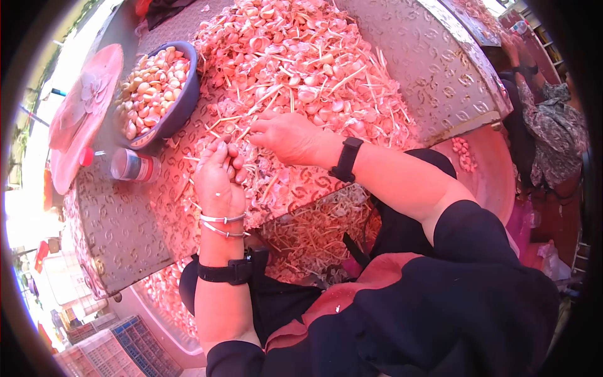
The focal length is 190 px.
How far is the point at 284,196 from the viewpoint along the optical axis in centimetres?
36.5

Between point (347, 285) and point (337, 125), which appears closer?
point (347, 285)

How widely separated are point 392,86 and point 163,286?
0.859m

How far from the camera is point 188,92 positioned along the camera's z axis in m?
0.299

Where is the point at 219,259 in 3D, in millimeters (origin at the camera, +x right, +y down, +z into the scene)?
(-102, 81, 222)

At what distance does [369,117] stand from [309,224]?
0.422 metres

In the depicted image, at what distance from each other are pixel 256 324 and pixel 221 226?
0.202 m

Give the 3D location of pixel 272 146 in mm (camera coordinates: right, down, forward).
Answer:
(-41, -73, 279)

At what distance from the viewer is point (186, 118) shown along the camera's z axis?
0.368 meters

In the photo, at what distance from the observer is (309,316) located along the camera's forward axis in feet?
0.927

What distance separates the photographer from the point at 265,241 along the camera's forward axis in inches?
27.83

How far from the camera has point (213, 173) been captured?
0.729ft

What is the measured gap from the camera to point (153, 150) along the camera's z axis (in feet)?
1.258

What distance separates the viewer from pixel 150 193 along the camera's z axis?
0.382 metres

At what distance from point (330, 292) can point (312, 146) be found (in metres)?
0.242

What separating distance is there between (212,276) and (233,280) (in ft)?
0.091

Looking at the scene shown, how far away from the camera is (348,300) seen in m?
0.270

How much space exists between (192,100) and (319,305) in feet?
1.643

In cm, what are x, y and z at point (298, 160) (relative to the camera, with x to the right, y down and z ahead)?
(-0.2, -5.4, 28.8)
